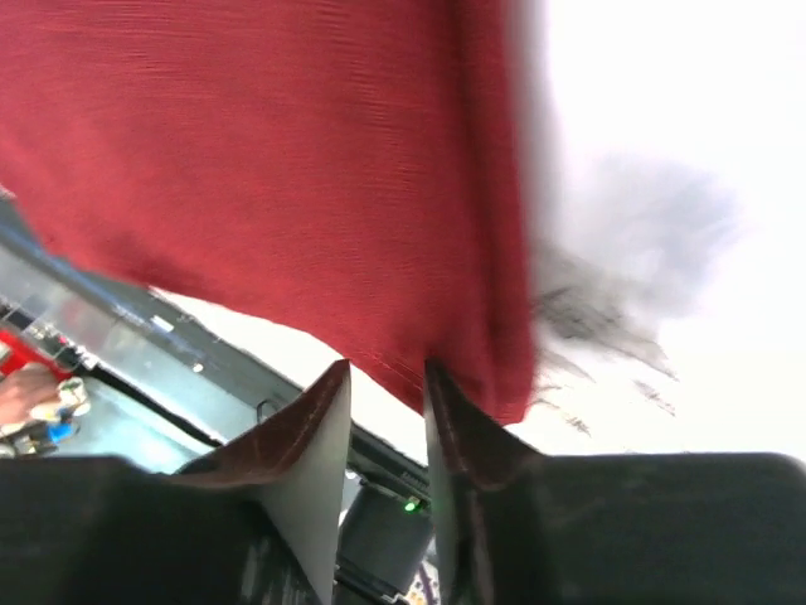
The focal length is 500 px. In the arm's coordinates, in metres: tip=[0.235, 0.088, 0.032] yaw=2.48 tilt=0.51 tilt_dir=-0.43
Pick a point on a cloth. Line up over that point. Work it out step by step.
Cloth: at (292, 163)
Where the gripper would land: (405, 339)
Error right in the picture ≈ -0.035 m
Error up in the picture ≈ 0.051 m
Picture right, in the arm's axes = (cos(yaw), sin(yaw)) = (cos(2.48), sin(2.48)) = (-0.789, 0.614)
Picture up, in the arm's axes = (-sin(yaw), cos(yaw)) = (-0.614, -0.789)
Move = error right × picture right + error up × picture up = -0.035 × (-0.789, 0.614) + 0.051 × (-0.614, -0.789) = (-0.004, -0.062) m
New position = tip + move = (0.235, 0.088) + (-0.004, -0.062) = (0.231, 0.026) m
Distance to move = √((-0.004)² + (-0.062)²) = 0.062 m
Already lined up (within 0.02 m)? 0.062 ≥ 0.02, so no
